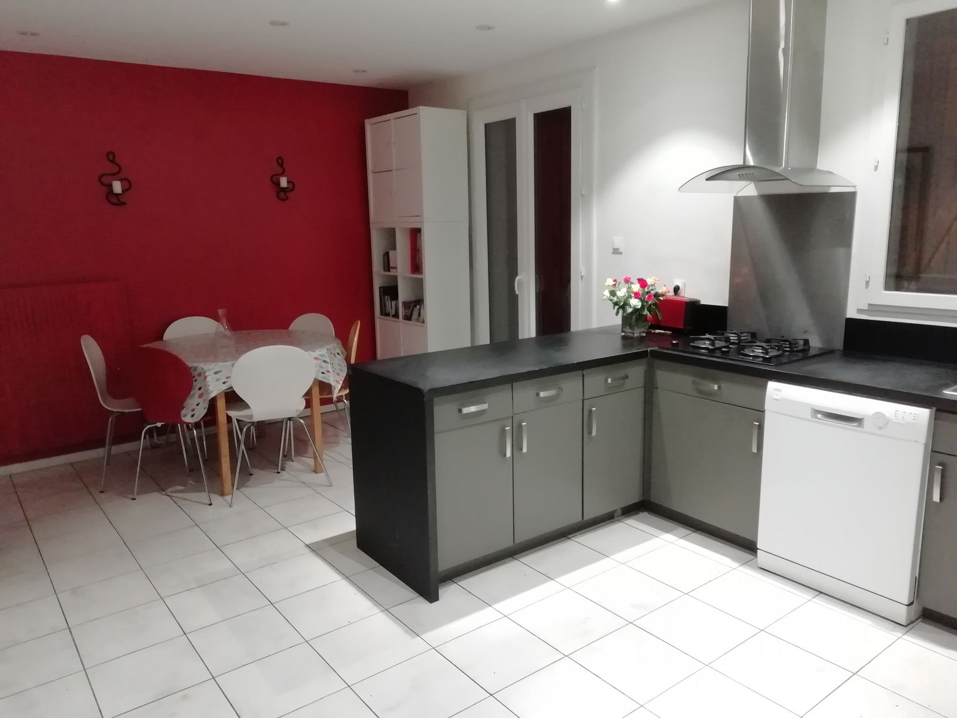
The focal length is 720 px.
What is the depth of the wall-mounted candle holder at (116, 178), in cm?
460.2
